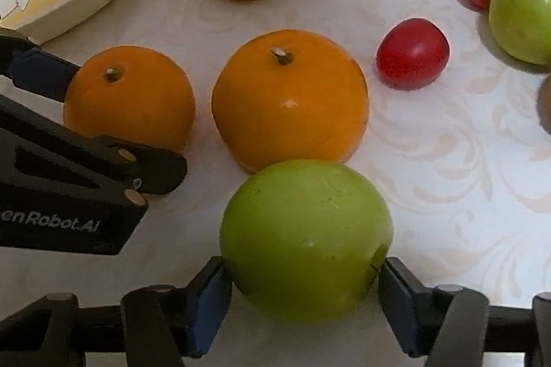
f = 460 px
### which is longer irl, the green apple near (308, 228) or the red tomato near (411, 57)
the green apple

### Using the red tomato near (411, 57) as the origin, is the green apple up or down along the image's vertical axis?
down

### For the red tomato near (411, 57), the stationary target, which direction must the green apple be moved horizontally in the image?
right

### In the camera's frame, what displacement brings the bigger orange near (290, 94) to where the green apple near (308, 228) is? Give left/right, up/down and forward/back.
0.005 metres right / 0.040 metres down / 0.038 metres back

